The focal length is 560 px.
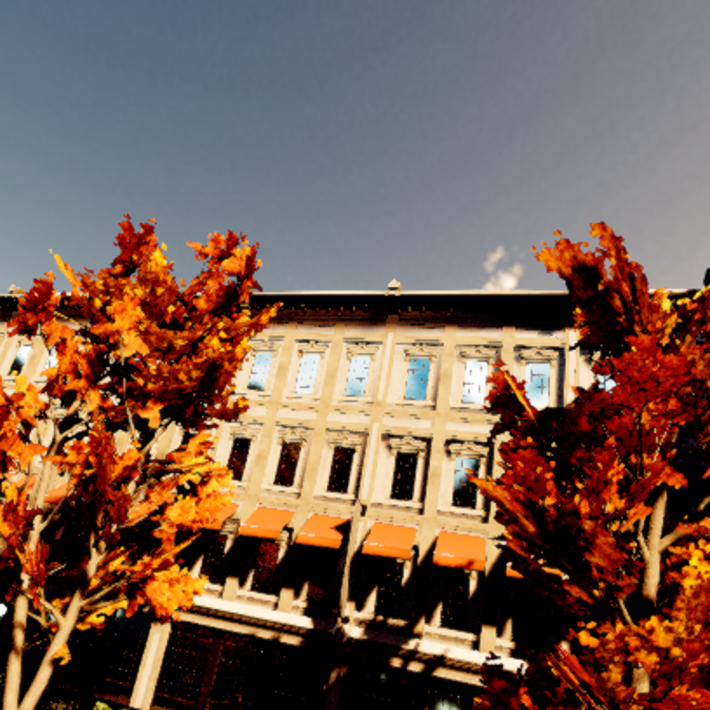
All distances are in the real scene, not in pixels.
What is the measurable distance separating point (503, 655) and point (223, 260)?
10.9 metres

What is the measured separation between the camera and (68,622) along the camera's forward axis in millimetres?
9032

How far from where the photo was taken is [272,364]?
58.5 ft

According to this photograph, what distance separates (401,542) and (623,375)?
8.00 meters

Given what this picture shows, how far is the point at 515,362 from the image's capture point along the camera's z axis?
53.8 feet

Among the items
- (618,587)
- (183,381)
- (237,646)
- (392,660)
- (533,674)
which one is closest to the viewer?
(618,587)

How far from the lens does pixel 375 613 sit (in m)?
13.4

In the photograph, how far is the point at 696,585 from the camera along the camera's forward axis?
21.7ft

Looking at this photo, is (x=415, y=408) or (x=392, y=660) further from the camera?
(x=415, y=408)

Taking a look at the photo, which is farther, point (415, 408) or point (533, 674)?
point (415, 408)

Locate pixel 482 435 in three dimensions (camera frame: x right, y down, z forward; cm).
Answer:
(334, 223, 1521)

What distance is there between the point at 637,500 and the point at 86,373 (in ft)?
30.2

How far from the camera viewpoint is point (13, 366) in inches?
789

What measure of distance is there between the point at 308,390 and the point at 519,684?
10.9 m

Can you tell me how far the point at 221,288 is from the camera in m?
11.7

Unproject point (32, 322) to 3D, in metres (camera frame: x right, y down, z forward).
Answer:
(-5.60, -0.56, 9.19)

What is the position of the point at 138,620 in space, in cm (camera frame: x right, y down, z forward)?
(-606, 742, 1424)

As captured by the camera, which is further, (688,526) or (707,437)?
(707,437)

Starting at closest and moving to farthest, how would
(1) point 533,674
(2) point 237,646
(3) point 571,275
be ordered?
1. (1) point 533,674
2. (3) point 571,275
3. (2) point 237,646

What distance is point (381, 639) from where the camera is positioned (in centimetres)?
1274

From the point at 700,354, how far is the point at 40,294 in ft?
32.8

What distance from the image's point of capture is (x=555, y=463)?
8.39 metres

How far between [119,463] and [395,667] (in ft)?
26.5
